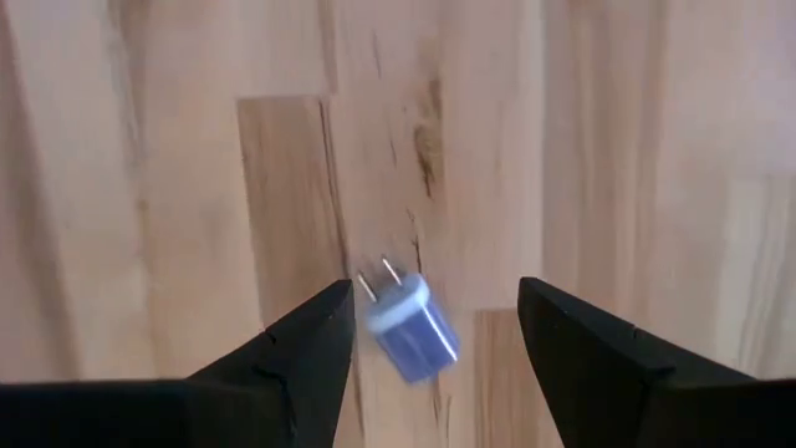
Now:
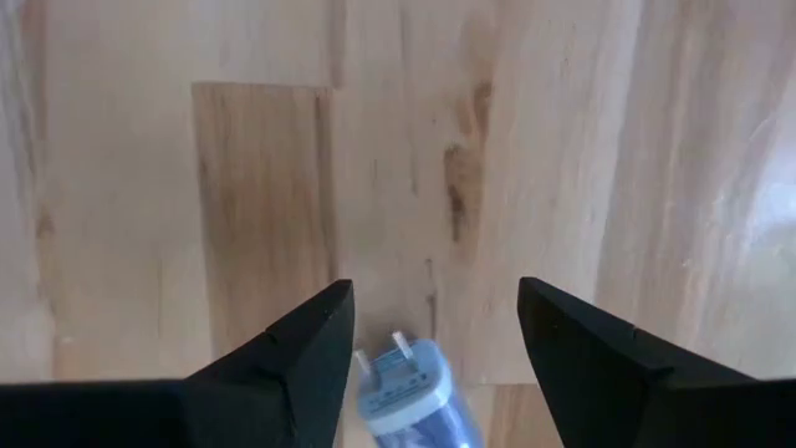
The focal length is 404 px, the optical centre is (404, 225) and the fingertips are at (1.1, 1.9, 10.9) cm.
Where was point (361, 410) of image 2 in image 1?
[364, 318]
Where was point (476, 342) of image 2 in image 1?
[454, 276]
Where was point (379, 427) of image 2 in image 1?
[378, 327]
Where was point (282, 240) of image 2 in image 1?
[303, 209]
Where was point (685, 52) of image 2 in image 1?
[582, 40]
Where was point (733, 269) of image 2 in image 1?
[652, 204]
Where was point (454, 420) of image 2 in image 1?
[432, 321]
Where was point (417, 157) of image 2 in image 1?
[394, 139]
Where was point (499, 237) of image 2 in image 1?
[461, 191]
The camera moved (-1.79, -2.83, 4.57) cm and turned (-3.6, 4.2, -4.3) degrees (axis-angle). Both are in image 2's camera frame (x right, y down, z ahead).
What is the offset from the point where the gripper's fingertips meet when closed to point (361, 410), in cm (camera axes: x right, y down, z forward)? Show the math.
In image 1: (364, 318)
Lens distortion: small
With the camera's turn undone = (364, 318) rotated by (3.6, -4.2, 4.3) degrees = (329, 288)
Disparity in y = 288 − 410 = -122 px
Pixels from centre = 288 − 225 = 63 px
Depth = (focal length × move down − pixels from centre × move ahead) / disparity = (404 × (-2.83) − 63 × 4.57) / (-122) = (-1143.32 − 287.91) / (-122) = -1431.23 / (-122) = 11.7 cm
Right of the camera = (x − centre x) × depth / focal length = (361 − 404) × 11.7 / 404 = -1.2 cm
Down from the camera = (y − centre y) × depth / focal length = (410 − 225) × 11.7 / 404 = 5.4 cm
From the fingertips = (right, down, depth) − fingertips = (-1.2, 5.4, 11.7) − (1.1, 1.9, 10.9) = (-2.3, 3.5, 0.8) cm
Between the fingers? no
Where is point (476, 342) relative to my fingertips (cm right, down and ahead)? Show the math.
In image 1: (454, 276)
Lens distortion: small
With the camera's turn undone = (454, 276) rotated by (3.6, -4.2, 4.3) degrees = (421, 253)
Disparity in y = 253 − 342 = -89 px
Pixels from centre = 253 − 225 = 28 px
Depth = (focal length × move down − pixels from centre × move ahead) / disparity = (404 × (-2.83) − 28 × 4.57) / (-89) = (-1143.32 − 127.96) / (-89) = -1271.28 / (-89) = 14.3 cm
Right of the camera = (x − centre x) × depth / focal length = (476 − 404) × 14.3 / 404 = 2.5 cm
Down from the camera = (y − centre y) × depth / focal length = (342 − 225) × 14.3 / 404 = 4.1 cm
From the fingertips = (right, down, depth) − fingertips = (2.5, 4.1, 14.3) − (1.1, 1.9, 10.9) = (1.4, 2.2, 3.4) cm
Between the fingers? no
